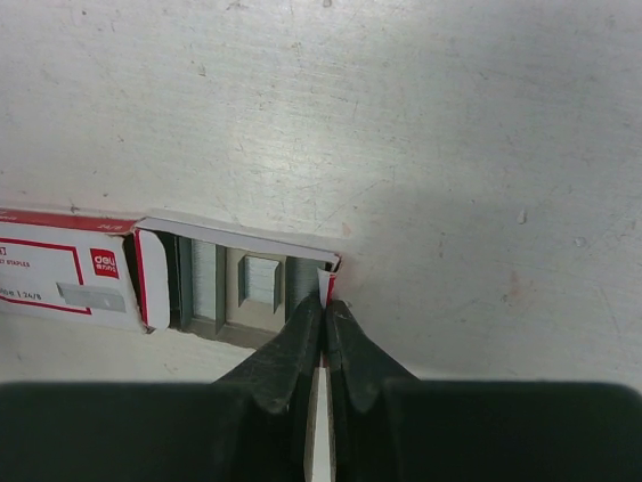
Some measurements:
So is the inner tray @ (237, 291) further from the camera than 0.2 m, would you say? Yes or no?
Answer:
No
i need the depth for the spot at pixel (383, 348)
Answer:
Estimated at 0.153 m.
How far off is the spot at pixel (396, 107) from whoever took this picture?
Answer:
Maybe 0.120 m.
